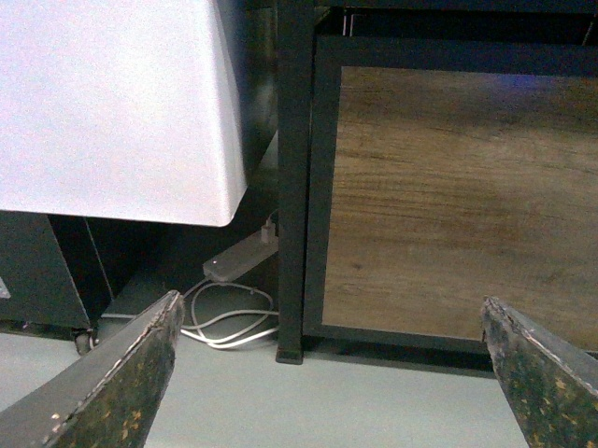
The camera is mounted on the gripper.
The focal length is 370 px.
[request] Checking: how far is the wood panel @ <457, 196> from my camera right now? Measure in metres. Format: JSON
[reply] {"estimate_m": 0.465}
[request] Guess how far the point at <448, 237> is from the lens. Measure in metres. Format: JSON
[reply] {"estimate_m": 0.498}
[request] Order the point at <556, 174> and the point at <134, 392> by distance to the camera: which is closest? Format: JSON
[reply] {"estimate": "point at <134, 392>"}
